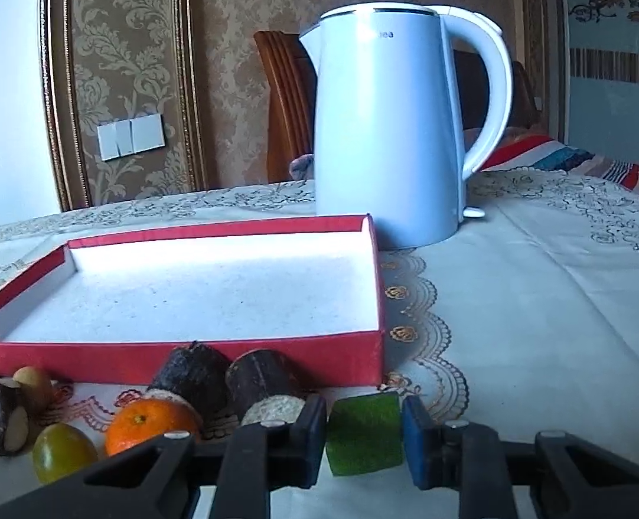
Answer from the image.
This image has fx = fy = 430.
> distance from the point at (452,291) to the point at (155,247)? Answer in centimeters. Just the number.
27.8
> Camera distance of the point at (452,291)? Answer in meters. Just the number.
0.318
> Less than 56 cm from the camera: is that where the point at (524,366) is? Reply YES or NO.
YES
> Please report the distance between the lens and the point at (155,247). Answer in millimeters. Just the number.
410
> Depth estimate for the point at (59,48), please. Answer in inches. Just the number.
33.2
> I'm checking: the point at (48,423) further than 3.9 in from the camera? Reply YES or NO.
YES
